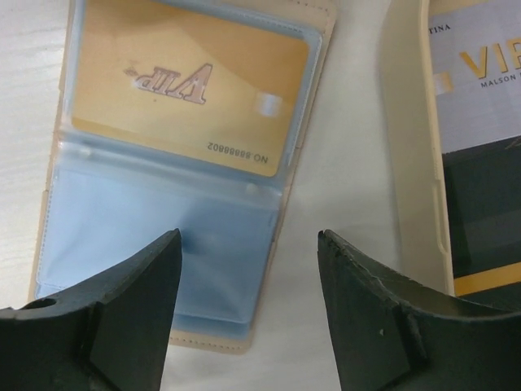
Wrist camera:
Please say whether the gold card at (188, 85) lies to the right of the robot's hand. no
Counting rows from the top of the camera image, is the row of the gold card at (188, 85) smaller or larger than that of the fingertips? smaller
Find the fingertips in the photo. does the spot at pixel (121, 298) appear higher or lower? lower
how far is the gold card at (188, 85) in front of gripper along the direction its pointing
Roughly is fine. 0.04 m
